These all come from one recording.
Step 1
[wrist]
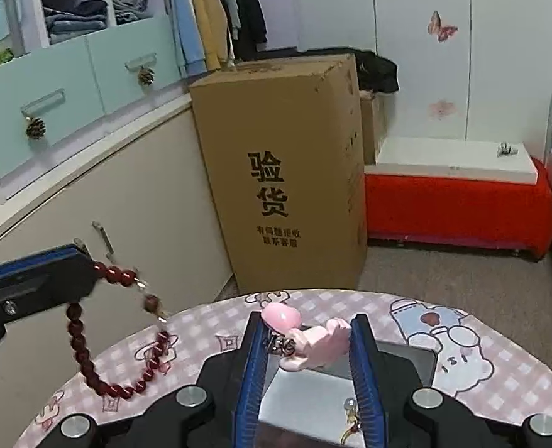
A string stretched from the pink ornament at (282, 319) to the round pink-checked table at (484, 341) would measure 0.3 meters.
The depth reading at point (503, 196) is 1.2 meters.
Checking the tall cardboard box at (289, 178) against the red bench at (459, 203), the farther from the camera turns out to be the red bench.
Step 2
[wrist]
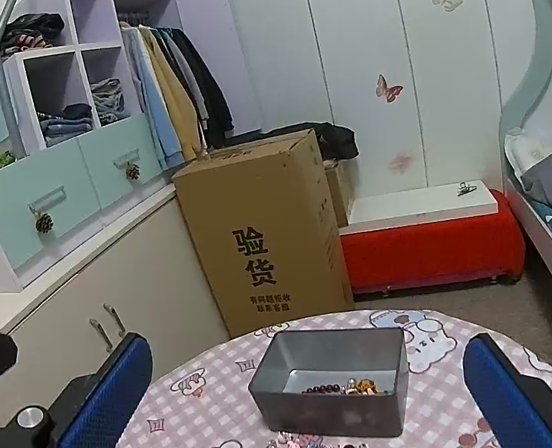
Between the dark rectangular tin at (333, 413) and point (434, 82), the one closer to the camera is the dark rectangular tin at (333, 413).
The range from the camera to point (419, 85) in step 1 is 1.5 meters.
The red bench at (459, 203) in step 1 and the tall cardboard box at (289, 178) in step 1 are 0.7 meters apart.
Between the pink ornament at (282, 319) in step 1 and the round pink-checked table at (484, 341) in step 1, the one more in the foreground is the pink ornament.
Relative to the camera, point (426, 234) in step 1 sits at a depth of 1.5 meters.
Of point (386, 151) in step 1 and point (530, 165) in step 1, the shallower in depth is point (530, 165) in step 1.
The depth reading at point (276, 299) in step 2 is 1.4 meters.
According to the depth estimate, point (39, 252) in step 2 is 0.9 meters from the camera.
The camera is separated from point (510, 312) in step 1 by 1.2 meters.
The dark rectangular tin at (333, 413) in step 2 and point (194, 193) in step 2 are 1.0 meters apart.
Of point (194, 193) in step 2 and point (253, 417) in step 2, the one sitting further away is point (194, 193) in step 2.
